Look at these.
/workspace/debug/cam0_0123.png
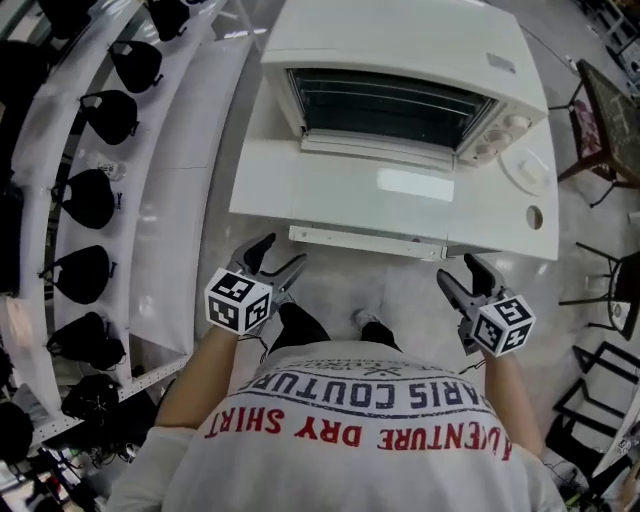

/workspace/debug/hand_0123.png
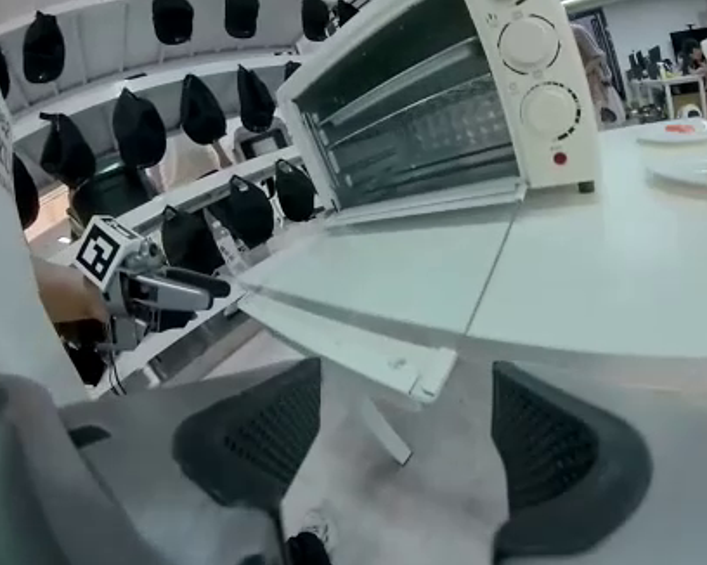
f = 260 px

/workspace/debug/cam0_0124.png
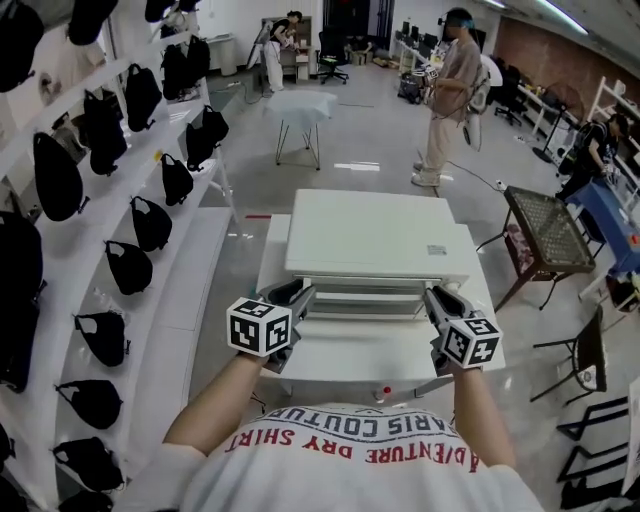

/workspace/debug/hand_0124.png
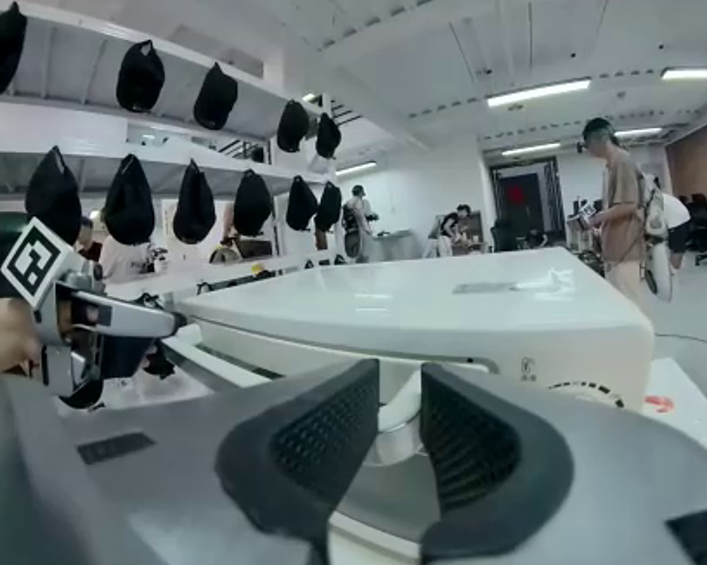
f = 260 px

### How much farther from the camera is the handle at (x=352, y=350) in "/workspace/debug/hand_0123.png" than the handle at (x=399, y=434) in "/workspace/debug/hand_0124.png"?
7.5 centimeters

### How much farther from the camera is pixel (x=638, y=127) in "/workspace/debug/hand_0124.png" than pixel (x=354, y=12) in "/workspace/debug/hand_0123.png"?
128.3 centimeters

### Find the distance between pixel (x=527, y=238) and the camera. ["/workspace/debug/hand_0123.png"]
Approx. 18.0 centimeters

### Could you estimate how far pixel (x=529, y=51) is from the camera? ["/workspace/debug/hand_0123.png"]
Approx. 12.5 centimeters

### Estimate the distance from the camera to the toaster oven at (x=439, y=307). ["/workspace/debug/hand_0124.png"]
Approx. 15.3 centimeters

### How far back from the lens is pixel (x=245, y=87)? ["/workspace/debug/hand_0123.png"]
Approx. 81.8 centimeters

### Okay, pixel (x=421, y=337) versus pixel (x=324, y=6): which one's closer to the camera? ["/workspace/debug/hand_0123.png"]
Pixel (x=421, y=337)

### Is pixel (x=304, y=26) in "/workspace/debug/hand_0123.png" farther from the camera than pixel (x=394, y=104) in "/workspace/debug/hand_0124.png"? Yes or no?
No

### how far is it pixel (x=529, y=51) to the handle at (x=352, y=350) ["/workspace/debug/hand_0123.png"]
Approx. 27.1 centimeters

